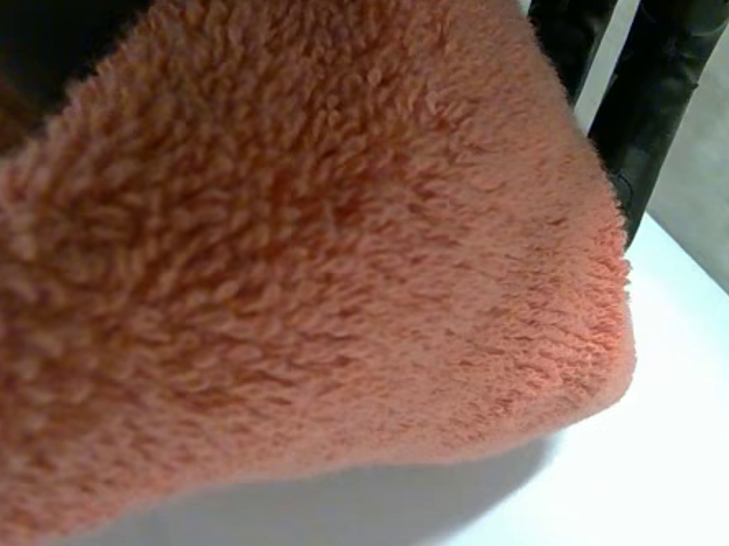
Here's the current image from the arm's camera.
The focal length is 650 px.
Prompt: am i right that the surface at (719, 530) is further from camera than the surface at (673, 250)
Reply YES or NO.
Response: NO

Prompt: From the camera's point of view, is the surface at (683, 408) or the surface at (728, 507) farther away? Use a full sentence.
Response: Of the surface at (728, 507) and the surface at (683, 408), the more distant from the viewpoint is the surface at (683, 408).

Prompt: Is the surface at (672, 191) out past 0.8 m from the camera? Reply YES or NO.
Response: NO

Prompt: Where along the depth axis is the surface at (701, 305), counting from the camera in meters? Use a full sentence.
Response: The surface at (701, 305) sits 0.456 m from the camera.

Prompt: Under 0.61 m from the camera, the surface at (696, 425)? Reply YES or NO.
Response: YES

